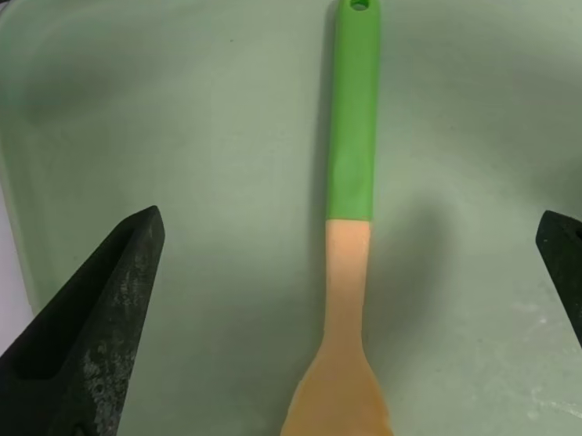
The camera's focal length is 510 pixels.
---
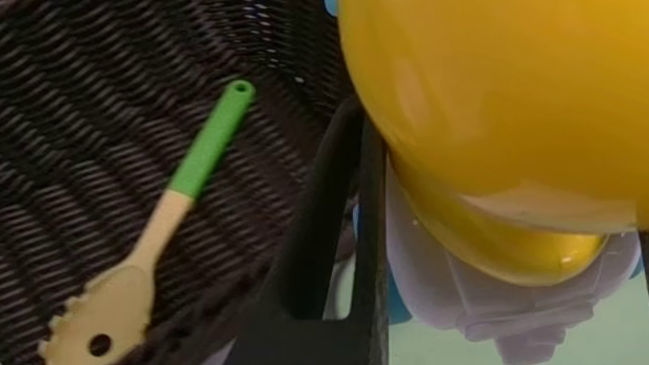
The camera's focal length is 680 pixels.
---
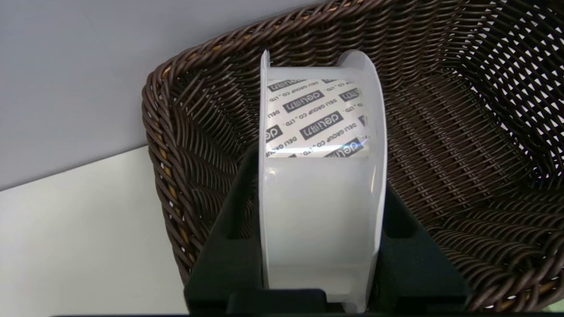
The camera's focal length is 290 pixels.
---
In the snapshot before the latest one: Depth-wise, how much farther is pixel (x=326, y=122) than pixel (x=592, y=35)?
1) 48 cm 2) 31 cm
2
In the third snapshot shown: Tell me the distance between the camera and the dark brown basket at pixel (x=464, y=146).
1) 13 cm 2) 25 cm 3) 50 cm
2
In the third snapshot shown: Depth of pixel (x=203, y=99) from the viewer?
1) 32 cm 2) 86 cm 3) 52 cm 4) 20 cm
4
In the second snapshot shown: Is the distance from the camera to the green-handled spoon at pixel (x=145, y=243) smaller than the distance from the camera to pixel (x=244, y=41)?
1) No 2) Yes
2
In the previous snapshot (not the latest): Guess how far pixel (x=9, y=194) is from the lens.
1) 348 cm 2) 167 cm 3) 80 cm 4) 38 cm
4
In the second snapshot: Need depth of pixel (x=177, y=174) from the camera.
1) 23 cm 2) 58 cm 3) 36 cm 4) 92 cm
3
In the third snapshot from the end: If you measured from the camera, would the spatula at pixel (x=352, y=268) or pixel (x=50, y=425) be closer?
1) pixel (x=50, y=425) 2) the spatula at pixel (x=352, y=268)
1
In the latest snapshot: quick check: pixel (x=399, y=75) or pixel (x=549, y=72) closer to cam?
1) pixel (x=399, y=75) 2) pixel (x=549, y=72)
2
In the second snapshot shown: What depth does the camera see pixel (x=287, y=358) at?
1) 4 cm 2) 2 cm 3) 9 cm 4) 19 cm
3
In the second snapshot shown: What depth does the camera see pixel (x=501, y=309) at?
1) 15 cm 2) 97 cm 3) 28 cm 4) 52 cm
1
